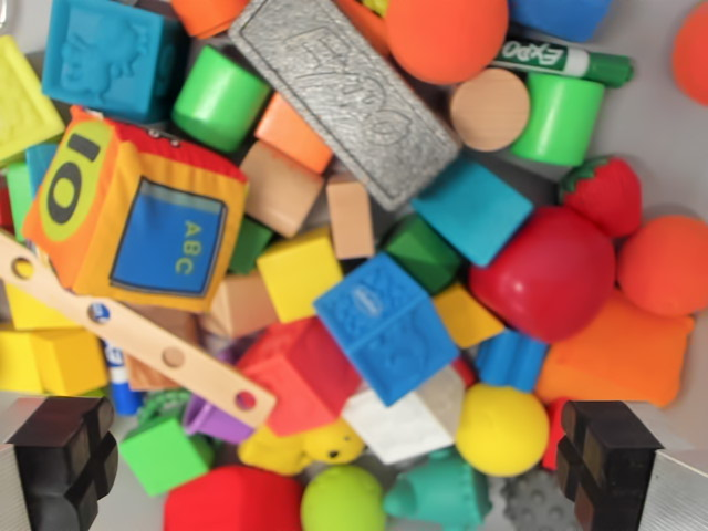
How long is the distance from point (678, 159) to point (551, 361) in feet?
0.49

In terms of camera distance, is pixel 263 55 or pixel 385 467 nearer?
pixel 263 55

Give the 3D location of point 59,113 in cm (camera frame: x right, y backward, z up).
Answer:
(-16.8, -31.4, 8.5)

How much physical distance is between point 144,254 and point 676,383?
31.8cm

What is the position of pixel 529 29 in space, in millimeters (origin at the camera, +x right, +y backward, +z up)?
(97, -326, 137)

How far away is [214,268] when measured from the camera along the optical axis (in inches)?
11.56

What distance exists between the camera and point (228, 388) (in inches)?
13.25

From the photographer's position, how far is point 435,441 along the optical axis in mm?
344

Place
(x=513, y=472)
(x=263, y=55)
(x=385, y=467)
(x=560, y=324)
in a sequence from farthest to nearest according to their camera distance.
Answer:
(x=385, y=467) > (x=513, y=472) > (x=560, y=324) > (x=263, y=55)

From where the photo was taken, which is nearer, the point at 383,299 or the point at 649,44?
the point at 383,299

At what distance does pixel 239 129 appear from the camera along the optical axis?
12.48 inches

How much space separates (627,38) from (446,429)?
10.04 inches

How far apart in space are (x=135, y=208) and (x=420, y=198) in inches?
6.39

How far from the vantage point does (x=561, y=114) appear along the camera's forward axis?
30.7 centimetres

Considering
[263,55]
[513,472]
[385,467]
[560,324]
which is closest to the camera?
[263,55]

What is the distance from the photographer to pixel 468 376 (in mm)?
382

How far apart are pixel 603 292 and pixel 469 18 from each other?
0.542 feet

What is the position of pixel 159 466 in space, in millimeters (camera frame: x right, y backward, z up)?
(-138, -385, -136)

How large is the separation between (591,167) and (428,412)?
0.561 ft

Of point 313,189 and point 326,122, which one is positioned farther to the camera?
point 313,189

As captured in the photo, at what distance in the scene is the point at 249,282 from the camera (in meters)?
0.36

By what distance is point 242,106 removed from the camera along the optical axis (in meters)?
0.31

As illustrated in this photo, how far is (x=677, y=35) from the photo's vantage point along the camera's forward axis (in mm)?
314
